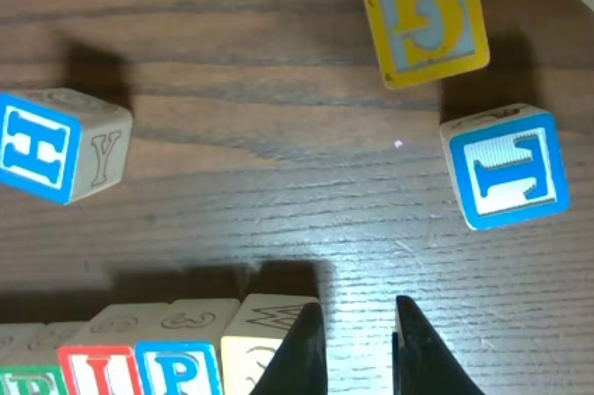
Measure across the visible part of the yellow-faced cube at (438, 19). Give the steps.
Actual size ≈ 3.0 cm
Opposite edges: (374, 35), (481, 9)
Apparent size = √((481 − 374)² + (35 − 9)²) = 110 px
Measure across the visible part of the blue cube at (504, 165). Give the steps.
Actual size ≈ 3.1 cm
Opposite edges: (451, 178), (560, 153)
Apparent size = √((560 − 451)² + (178 − 153)²) = 112 px
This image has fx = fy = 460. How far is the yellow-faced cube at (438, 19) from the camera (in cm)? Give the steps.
Distance from the camera = focal length × actual size ÷ apparent size = 460 × 3.0 ÷ 110 = 12.5 cm
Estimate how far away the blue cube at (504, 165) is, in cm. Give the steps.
Distance from the camera = focal length × actual size ÷ apparent size = 460 × 3.1 ÷ 112 = 12.7 cm
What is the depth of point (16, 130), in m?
0.145
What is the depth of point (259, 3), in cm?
15.8
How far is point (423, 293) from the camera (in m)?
0.175
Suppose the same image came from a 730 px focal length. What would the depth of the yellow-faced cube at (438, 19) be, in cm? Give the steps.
Distance from the camera = focal length × actual size ÷ apparent size = 730 × 3.0 ÷ 110 = 19.9 cm
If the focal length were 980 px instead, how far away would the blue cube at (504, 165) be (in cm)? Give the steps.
Distance from the camera = focal length × actual size ÷ apparent size = 980 × 3.1 ÷ 112 = 27.1 cm
